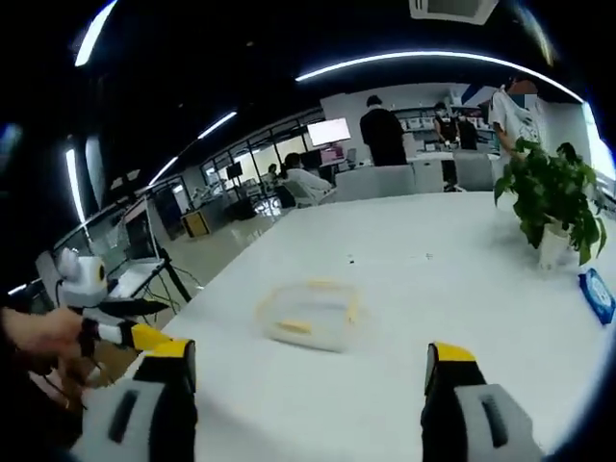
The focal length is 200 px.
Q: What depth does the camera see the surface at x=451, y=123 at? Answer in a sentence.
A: The surface at x=451, y=123 sits about 2439 mm away.
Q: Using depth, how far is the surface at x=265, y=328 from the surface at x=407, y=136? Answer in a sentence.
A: I get 2799 mm.
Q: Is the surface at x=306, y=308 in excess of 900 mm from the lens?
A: no
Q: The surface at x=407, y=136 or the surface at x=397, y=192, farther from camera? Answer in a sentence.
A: The surface at x=407, y=136 is farther.
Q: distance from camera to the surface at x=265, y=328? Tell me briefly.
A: About 411 mm from the camera.
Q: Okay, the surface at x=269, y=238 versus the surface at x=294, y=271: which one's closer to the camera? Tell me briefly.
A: Closer: the surface at x=294, y=271
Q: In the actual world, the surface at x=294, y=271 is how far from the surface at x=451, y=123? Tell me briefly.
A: Just about 3916 mm.
